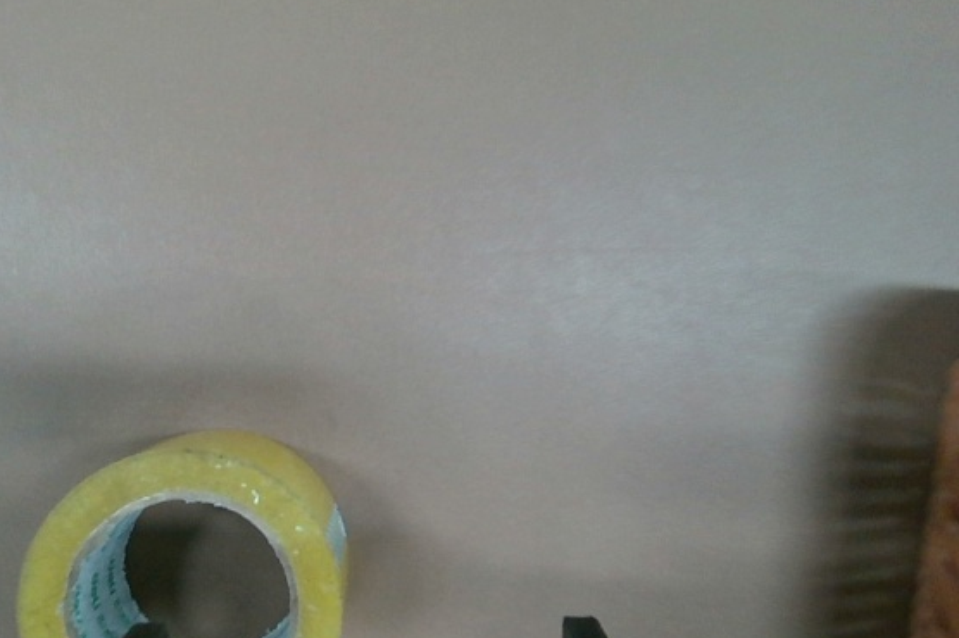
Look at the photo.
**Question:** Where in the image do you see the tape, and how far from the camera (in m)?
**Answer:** (x=187, y=592), 0.260 m

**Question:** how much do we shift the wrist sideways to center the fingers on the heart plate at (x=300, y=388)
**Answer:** Not visible

